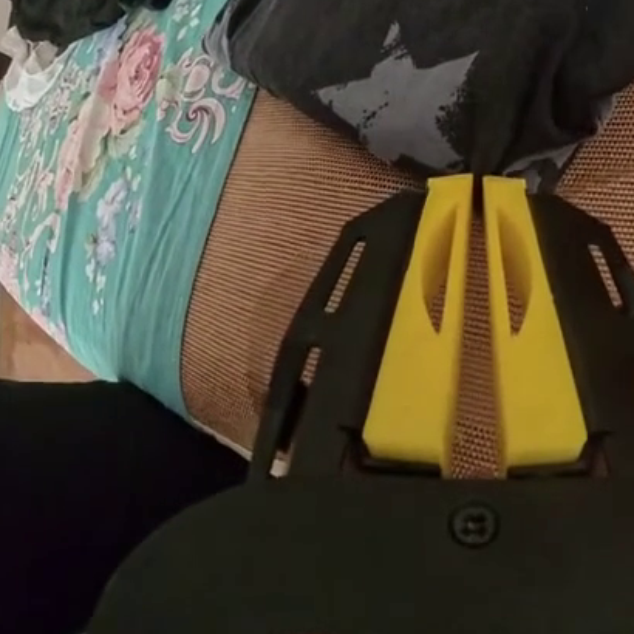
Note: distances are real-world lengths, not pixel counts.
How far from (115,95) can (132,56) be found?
0.164ft

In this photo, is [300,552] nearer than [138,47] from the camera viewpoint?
Yes

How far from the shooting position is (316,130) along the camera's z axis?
262 millimetres

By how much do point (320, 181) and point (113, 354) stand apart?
0.280m

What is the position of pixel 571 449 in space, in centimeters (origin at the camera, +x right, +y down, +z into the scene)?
(3.7, 2.3, 5.9)

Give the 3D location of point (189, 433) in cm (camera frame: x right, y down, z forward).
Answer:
(-9.6, 8.7, 32.6)

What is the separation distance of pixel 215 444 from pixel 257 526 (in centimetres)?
27.3

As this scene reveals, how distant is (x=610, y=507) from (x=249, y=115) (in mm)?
323

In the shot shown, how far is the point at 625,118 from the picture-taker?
0.491ft

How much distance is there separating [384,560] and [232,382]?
0.836ft

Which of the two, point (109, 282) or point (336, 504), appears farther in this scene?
point (109, 282)

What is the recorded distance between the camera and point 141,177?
1.294ft

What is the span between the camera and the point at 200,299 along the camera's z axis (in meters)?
0.323

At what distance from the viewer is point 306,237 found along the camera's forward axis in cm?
26.0

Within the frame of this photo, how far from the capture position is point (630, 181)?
0.151 m

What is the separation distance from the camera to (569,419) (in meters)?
0.062

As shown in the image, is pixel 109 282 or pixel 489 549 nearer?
pixel 489 549

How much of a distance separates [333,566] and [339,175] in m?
0.225

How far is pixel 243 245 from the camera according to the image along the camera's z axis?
0.296 m

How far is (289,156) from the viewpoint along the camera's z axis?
0.274 metres

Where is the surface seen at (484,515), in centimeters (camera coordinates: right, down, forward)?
(2.0, 2.7, 5.3)
